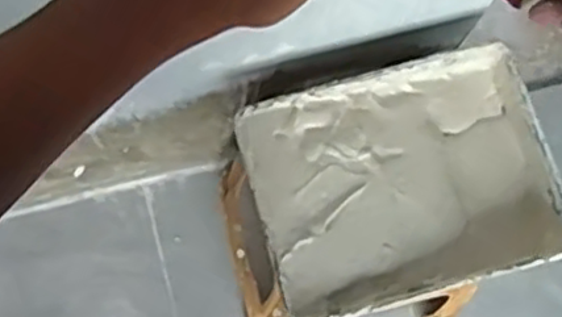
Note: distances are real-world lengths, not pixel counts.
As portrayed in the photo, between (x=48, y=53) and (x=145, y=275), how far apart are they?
45.13 inches

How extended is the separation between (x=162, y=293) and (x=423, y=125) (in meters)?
0.597

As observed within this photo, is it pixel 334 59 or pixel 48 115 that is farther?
pixel 334 59

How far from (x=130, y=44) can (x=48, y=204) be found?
3.794ft

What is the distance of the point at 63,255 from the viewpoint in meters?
1.415

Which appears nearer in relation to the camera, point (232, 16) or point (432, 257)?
point (232, 16)

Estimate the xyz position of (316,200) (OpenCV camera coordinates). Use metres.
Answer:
(0.042, 0.050, 0.983)

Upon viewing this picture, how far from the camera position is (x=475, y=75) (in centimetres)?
104.4

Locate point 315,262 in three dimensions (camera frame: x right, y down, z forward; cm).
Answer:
(4.0, 12.0, 96.1)

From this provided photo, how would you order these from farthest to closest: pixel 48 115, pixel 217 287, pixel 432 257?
pixel 217 287
pixel 432 257
pixel 48 115

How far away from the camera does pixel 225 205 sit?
137.5 centimetres

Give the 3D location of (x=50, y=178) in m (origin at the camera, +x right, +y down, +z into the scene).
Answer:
(-0.361, 0.031, 1.298)

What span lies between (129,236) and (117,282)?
0.080 m

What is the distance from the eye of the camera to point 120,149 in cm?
122.4

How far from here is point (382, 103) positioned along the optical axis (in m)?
1.020

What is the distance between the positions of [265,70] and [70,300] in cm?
60.2

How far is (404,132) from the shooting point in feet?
3.378

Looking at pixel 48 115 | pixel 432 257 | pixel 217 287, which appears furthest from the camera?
pixel 217 287

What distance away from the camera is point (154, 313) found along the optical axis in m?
1.404

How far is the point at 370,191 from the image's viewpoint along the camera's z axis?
993mm

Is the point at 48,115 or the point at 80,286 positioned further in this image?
the point at 80,286

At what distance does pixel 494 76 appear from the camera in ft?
3.440

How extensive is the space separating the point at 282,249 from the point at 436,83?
287mm
